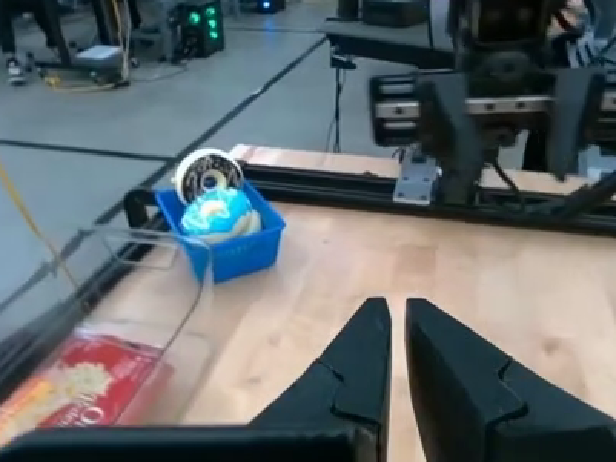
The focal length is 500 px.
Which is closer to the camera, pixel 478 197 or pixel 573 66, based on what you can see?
pixel 573 66

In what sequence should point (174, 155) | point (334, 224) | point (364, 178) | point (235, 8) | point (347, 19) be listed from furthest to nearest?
point (235, 8) > point (174, 155) > point (347, 19) > point (364, 178) > point (334, 224)

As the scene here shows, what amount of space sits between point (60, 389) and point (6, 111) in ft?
12.469

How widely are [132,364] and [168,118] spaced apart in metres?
3.186

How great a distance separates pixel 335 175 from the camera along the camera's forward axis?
730mm

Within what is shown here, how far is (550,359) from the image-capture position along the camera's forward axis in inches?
17.32

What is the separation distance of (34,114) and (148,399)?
368.7cm

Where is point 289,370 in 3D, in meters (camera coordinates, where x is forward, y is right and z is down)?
(0.448, -0.015, 0.125)

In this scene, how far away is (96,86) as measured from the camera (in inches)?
158.00

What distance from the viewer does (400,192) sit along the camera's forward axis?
67.2 cm

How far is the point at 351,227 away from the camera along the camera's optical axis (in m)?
0.642

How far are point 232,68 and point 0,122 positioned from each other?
71.14 inches

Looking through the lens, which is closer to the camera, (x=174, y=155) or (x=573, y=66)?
(x=573, y=66)

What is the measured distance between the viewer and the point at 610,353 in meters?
0.441

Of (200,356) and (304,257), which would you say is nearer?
(200,356)

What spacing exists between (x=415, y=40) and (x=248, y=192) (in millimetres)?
563

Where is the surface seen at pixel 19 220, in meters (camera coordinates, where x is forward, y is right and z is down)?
(2.331, -1.293, -0.049)

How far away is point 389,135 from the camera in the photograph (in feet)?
1.155

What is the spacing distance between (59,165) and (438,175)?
8.691 ft

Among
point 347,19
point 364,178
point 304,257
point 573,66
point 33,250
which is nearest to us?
point 573,66

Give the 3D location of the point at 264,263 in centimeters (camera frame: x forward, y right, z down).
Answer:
(57.2, -4.7, 3.7)

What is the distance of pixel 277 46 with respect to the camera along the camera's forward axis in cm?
499.6

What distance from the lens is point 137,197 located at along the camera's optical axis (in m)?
0.681
